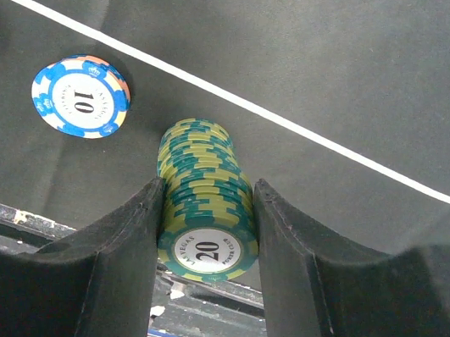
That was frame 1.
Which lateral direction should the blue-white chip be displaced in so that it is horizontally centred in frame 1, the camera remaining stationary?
Right.

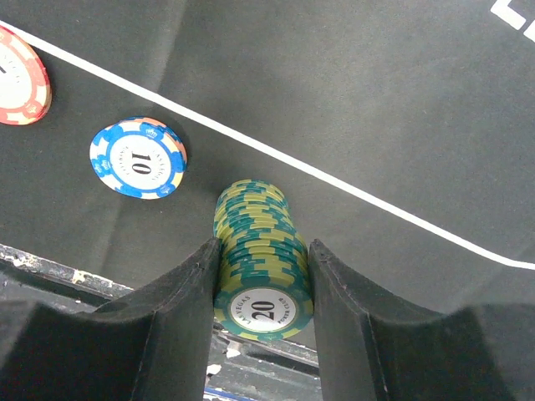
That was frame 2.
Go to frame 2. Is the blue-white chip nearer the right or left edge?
Left.

